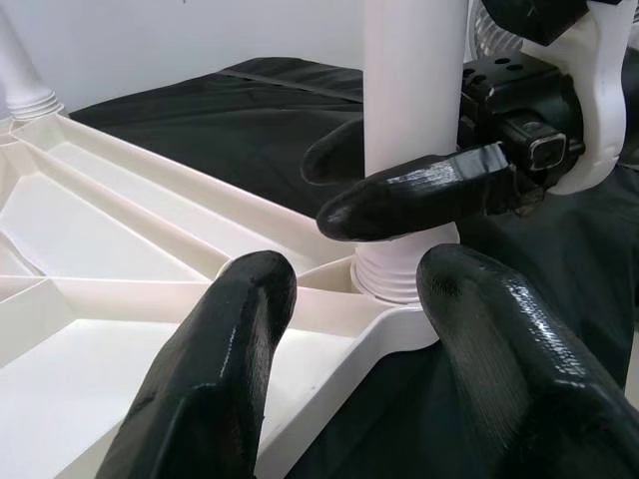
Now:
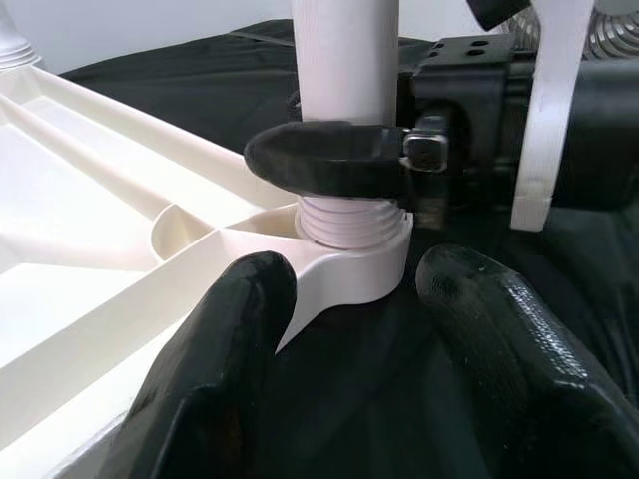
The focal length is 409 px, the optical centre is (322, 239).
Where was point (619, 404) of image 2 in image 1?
on the gripper
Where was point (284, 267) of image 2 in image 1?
on the gripper
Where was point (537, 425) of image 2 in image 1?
on the gripper
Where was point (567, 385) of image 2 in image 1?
on the gripper
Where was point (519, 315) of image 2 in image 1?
on the gripper
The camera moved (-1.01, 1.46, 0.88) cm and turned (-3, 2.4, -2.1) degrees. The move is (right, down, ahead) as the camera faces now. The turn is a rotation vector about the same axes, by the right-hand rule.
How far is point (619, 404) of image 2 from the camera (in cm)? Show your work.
In image 1: it moves with the camera, so can't triangulate
Depth ≈ 5.4 cm
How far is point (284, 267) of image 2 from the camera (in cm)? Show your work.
In image 1: it moves with the camera, so can't triangulate
Depth ≈ 9.4 cm
